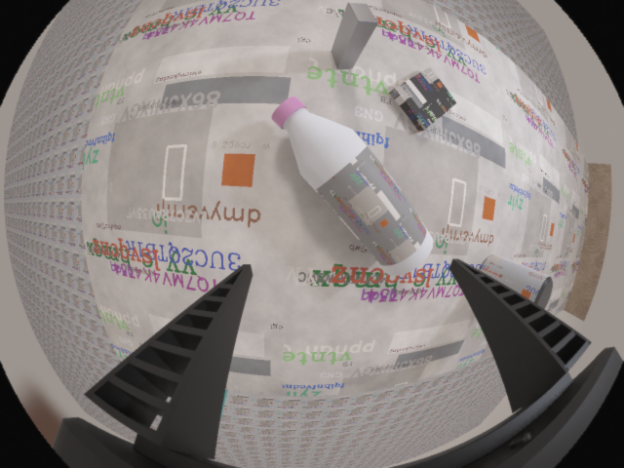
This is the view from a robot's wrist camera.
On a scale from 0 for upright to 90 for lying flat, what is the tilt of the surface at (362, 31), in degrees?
0 deg.
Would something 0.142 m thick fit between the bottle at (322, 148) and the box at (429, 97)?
No.
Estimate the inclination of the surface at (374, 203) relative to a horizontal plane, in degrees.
9 deg.
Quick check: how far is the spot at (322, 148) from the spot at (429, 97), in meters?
0.170 m.
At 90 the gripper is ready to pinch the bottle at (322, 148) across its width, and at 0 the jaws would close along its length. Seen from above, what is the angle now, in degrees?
48 deg.
